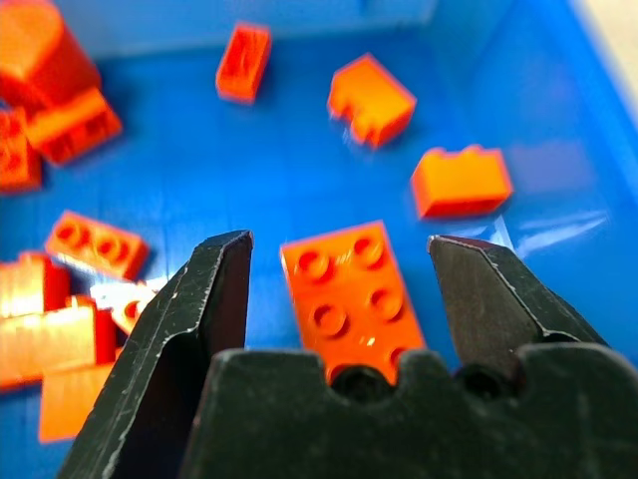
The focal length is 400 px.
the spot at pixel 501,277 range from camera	7.6 cm
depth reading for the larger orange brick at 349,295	10.2 cm
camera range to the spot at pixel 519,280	7.4 cm
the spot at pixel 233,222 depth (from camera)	14.1 cm
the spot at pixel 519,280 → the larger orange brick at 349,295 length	4.1 cm
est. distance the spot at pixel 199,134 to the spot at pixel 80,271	6.6 cm
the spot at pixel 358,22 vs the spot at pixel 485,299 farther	The spot at pixel 358,22
